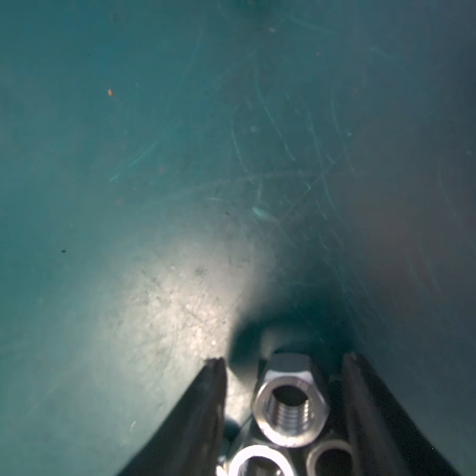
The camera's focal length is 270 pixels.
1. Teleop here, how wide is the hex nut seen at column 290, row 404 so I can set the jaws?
~2.6 cm
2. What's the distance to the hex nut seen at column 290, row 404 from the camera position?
~10.0 cm
